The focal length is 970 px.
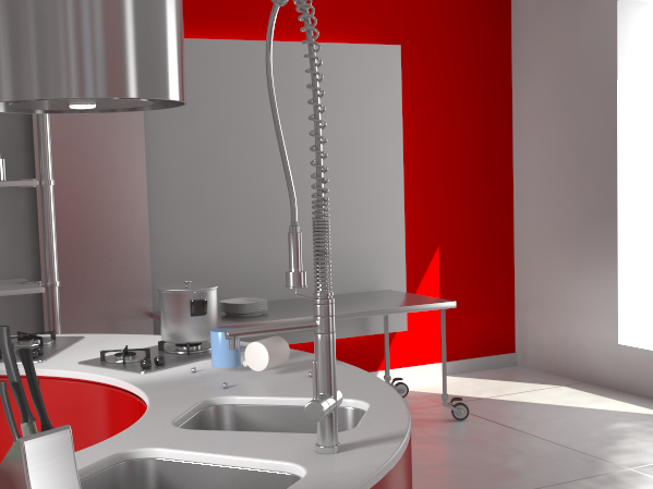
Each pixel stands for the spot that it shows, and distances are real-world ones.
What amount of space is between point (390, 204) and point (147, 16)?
3.48 metres

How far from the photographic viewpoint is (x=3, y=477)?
1370 millimetres

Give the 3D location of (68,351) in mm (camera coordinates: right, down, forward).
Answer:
(-825, 341, 3052)

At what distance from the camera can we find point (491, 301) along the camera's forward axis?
22.6 feet

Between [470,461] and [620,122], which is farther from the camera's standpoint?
[620,122]

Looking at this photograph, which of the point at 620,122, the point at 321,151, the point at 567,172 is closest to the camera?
the point at 321,151

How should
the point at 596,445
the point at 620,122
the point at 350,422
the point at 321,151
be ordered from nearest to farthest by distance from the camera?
the point at 321,151
the point at 350,422
the point at 596,445
the point at 620,122

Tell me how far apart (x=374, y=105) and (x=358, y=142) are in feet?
0.84

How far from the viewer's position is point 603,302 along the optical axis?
6.19m

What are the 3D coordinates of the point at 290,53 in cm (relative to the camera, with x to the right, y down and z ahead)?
(-21, -113, 572)

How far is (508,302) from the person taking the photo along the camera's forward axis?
6946 millimetres

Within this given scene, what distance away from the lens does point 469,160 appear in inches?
265

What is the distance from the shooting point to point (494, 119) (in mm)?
6803

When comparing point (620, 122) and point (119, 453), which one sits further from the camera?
point (620, 122)

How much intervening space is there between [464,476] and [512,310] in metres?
2.65

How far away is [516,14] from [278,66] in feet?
6.58

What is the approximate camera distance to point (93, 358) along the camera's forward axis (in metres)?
2.88

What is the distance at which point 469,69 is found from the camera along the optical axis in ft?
21.9

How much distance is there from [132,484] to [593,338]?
4.86 metres

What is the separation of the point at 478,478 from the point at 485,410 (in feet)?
4.24

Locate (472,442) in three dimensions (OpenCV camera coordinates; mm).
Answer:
(758, 1031, 5039)

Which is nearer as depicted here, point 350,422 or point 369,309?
point 350,422

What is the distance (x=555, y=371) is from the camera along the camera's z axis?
6632 mm
